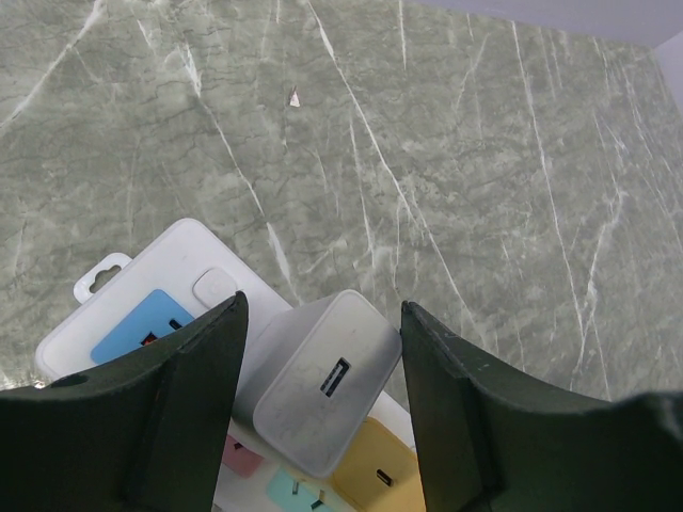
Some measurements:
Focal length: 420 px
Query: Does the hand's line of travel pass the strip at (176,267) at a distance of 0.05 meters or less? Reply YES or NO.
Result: NO
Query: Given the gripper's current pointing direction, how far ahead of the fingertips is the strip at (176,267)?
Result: It's 2.4 centimeters.
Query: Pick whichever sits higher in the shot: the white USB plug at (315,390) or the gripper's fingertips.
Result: The gripper's fingertips are higher in the shot.
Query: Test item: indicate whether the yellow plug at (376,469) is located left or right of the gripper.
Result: Right, as far as I can tell.
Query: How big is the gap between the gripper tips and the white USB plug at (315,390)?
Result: roughly 3.2 centimeters
